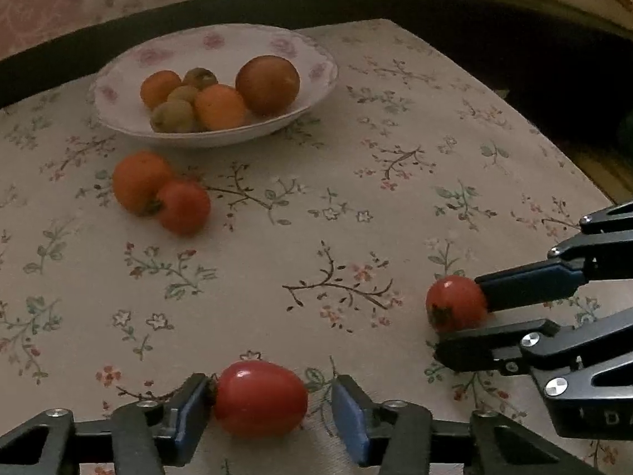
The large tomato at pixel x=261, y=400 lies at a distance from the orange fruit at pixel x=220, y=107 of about 184 mm.
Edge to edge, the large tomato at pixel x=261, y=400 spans 32 mm.
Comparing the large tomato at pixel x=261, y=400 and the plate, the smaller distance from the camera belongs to the large tomato.
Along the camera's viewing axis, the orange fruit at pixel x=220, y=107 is 240 mm out.
